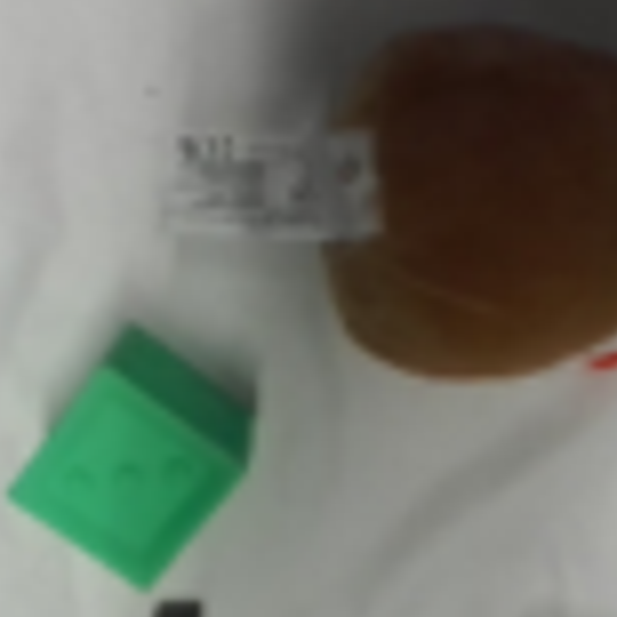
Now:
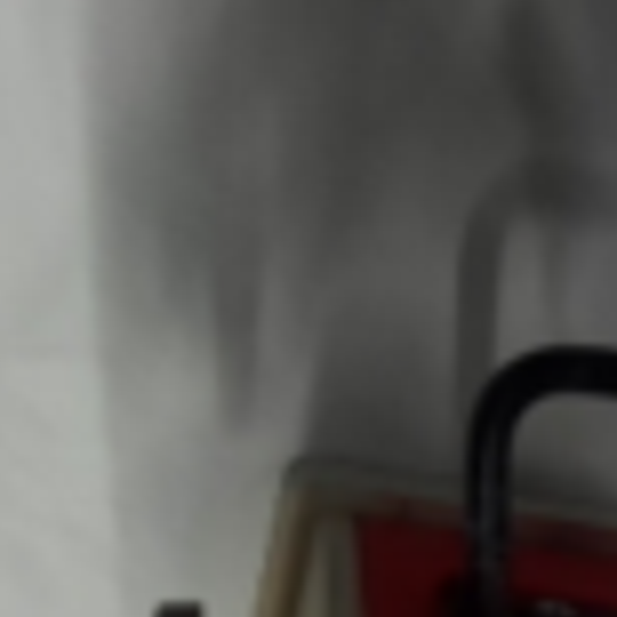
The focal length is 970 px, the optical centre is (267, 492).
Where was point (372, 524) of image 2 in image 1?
out of view
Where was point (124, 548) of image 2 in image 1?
out of view
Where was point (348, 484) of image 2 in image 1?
out of view
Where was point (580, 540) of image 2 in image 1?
out of view
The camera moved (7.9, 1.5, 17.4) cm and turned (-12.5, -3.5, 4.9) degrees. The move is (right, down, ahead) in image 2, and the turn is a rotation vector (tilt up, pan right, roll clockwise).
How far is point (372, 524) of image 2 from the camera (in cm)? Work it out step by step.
Match in image 1: out of view, so can't triangulate
Depth by eye ≈ 21.2 cm
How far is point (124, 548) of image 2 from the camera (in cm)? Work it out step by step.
Match in image 1: out of view, so can't triangulate
Depth by eye ≈ 23.6 cm
